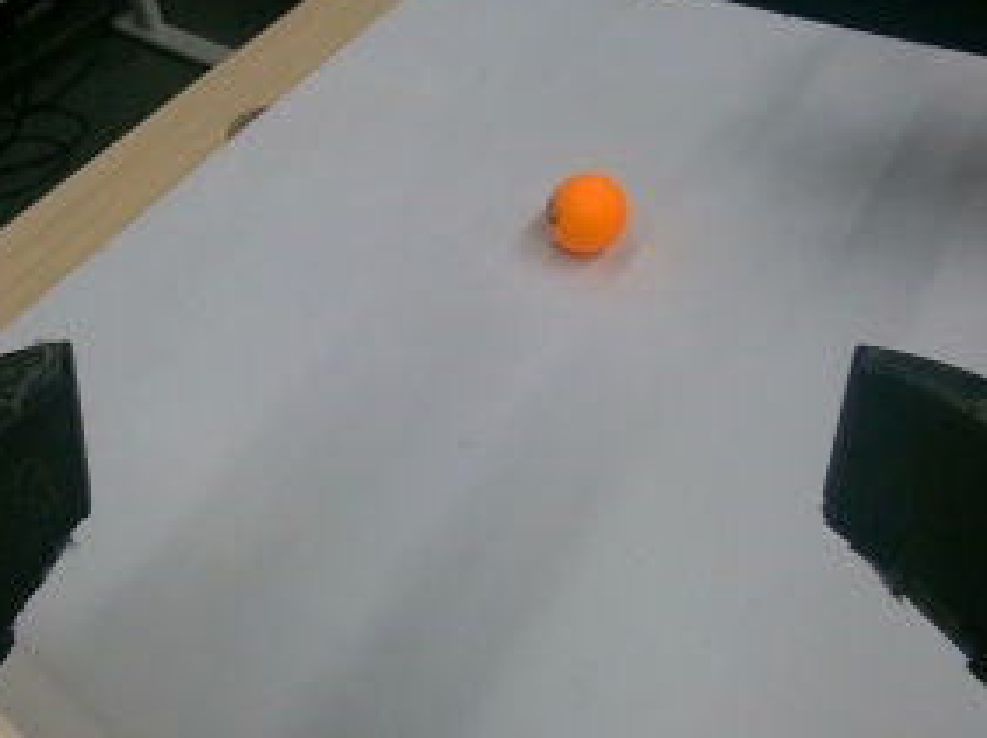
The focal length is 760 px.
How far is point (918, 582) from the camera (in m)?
0.07
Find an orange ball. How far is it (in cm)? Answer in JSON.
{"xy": [586, 204], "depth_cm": 37.4}
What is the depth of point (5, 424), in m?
0.07
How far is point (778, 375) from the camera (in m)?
0.34
